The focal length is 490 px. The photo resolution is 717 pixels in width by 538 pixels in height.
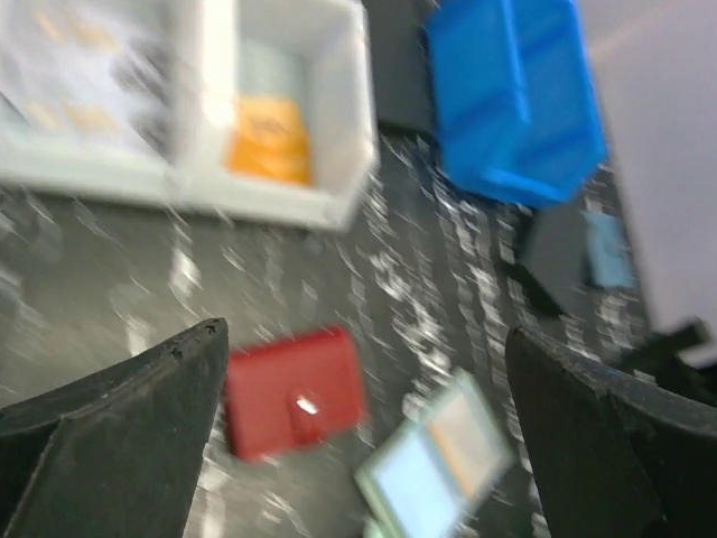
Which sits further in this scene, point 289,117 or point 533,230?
point 533,230

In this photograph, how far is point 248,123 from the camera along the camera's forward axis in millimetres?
388

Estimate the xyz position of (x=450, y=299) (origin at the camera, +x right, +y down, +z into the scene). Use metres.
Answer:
(0.095, 0.032, 0.496)

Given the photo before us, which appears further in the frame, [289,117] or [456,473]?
[456,473]

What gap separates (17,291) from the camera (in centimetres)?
28.3

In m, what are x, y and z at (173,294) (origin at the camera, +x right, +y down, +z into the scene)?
(-0.127, 0.017, 0.334)

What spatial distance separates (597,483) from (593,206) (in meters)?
0.730

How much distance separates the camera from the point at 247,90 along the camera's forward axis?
40.1cm

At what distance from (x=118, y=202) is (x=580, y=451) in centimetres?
31.9

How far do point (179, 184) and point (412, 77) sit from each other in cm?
28.6

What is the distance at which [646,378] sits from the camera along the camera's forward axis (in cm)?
39.4

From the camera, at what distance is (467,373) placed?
19.23 inches

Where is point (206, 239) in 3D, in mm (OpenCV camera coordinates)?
(-111, -22, 357)

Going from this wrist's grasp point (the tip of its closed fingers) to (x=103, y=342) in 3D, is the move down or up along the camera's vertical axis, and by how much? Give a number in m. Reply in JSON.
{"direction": "down", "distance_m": 0.027}

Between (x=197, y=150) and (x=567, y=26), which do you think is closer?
(x=197, y=150)

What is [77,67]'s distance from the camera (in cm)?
32.3

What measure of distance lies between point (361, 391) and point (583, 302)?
1.296 feet

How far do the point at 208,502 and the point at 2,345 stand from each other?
0.514 feet

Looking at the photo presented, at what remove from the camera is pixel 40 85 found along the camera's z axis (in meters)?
0.307

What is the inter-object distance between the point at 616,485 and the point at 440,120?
0.486m

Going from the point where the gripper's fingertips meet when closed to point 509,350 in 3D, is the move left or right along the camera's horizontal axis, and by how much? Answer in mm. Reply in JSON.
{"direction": "right", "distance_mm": 43}

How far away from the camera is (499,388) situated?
20.09 inches

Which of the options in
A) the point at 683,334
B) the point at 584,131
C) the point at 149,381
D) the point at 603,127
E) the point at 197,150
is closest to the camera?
the point at 149,381

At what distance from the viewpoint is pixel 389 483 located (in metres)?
0.396

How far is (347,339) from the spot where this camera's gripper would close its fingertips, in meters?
0.241

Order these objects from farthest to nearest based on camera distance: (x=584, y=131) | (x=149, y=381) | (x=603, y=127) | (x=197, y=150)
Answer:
(x=603, y=127) → (x=584, y=131) → (x=197, y=150) → (x=149, y=381)

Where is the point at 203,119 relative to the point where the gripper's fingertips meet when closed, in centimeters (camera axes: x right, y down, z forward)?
(-9.4, -10.8, 14.2)
